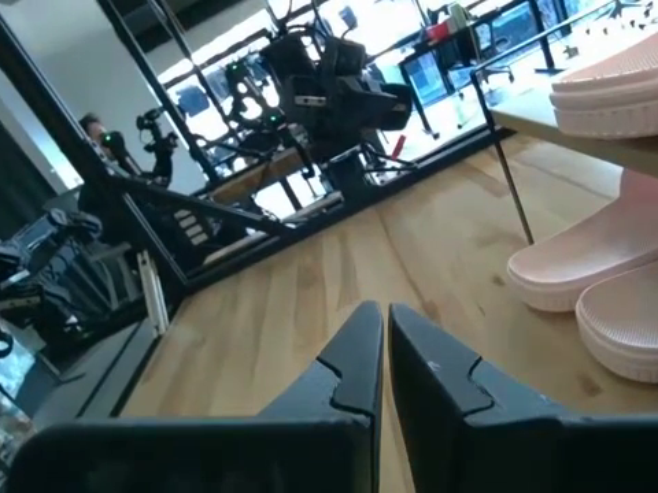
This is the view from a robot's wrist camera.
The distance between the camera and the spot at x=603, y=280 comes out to 11.9 inches.
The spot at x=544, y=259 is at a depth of 13.6 inches.
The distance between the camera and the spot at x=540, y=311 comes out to 13.4 inches.
